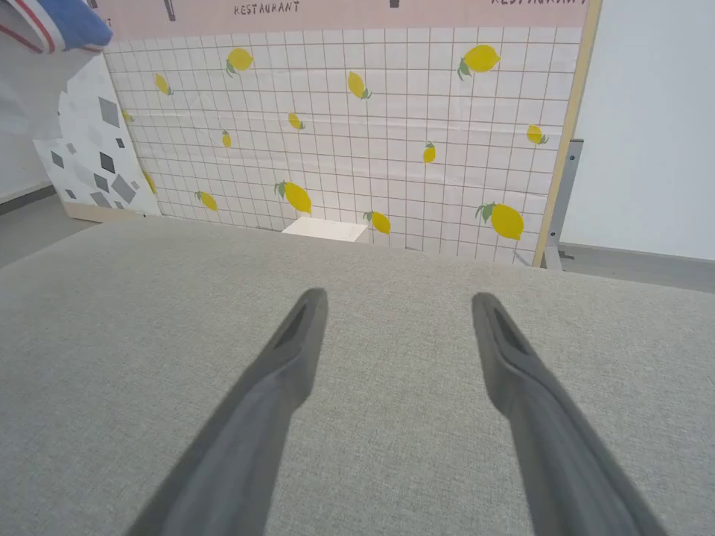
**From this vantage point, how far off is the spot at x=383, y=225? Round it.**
It's 97 cm away.

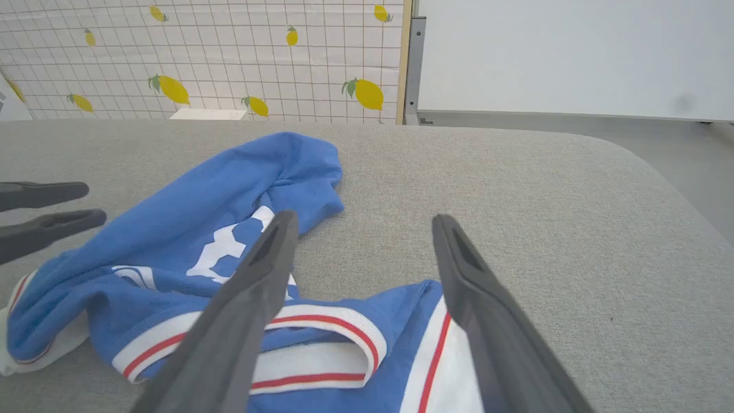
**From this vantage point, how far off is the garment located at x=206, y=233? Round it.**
It's 25 cm away.

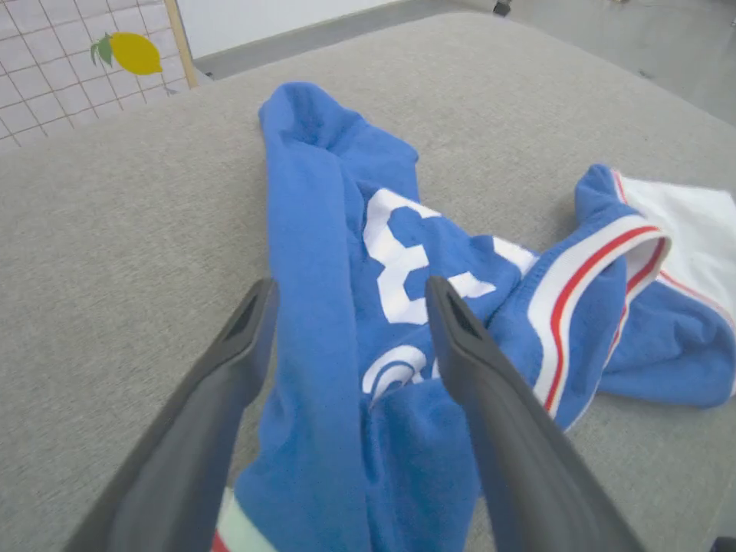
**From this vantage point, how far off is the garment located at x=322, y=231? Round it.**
It's 18 cm away.

